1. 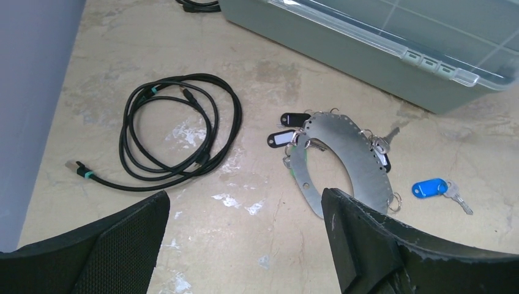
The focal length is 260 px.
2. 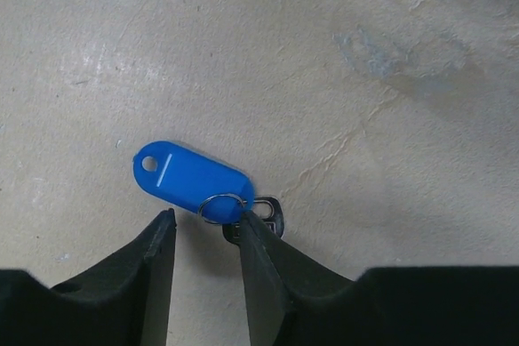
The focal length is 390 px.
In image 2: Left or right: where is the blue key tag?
Left.

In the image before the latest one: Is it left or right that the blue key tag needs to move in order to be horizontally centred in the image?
Left.

